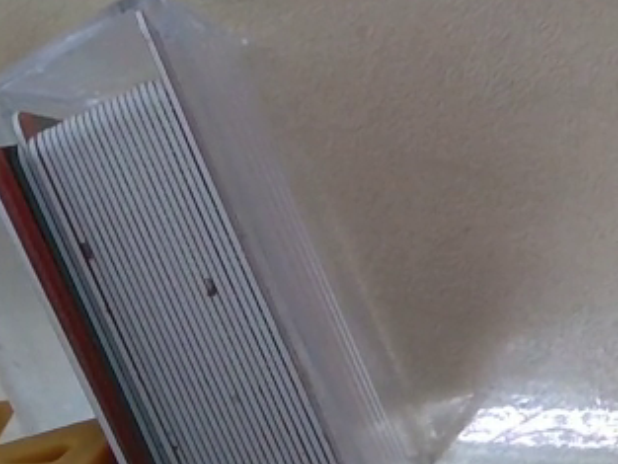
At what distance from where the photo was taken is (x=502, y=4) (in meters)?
0.141

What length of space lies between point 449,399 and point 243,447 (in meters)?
0.086

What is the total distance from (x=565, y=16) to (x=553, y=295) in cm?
5.5

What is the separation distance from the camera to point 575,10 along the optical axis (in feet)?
0.448

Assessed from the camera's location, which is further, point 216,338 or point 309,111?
point 309,111

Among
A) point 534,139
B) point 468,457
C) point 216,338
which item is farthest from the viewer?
point 468,457

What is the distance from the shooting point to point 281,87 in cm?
16.2

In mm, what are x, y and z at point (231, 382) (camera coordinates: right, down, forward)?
(-8, 16, 89)

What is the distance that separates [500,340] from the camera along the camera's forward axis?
0.159 m

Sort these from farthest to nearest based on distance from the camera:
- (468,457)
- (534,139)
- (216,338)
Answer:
(468,457)
(534,139)
(216,338)

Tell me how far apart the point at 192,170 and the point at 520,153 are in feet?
0.272

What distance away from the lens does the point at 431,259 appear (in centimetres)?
16.0

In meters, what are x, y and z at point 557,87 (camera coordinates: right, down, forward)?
(0.047, -0.027, 0.141)

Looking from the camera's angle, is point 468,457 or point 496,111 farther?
point 468,457

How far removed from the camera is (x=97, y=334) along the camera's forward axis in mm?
91

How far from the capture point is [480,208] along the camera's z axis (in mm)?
153

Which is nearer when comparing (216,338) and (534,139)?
(216,338)

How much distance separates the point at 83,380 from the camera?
9.0 cm

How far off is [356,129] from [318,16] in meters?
0.024

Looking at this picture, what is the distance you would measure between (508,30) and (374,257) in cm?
5.4

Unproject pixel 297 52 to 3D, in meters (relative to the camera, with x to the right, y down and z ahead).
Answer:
(-0.002, -0.037, 0.159)

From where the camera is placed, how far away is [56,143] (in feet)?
0.287
